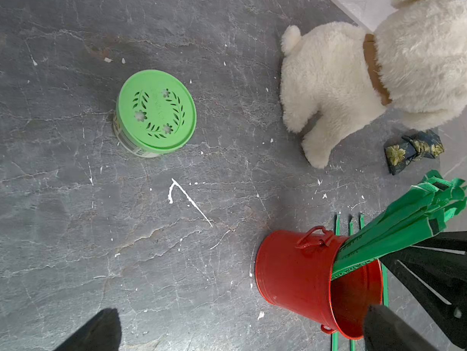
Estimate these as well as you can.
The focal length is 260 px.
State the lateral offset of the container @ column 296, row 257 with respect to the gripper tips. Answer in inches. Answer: 2.3 in right
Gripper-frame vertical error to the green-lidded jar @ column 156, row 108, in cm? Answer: 3.9 cm up
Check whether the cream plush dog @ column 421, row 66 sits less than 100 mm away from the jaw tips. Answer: No
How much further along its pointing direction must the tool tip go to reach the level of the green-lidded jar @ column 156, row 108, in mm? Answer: 162 mm
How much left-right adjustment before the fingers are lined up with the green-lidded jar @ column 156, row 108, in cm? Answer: 7.5 cm left
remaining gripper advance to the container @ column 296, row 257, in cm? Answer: 14.9 cm
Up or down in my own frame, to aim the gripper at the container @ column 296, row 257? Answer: Down
